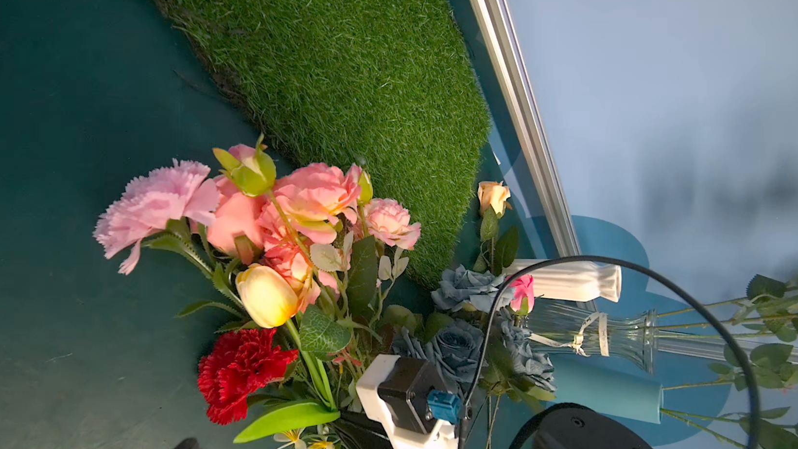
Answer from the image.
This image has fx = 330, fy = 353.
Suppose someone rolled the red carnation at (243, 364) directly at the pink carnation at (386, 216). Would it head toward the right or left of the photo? Right
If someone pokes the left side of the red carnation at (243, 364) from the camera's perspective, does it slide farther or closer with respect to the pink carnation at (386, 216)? Closer
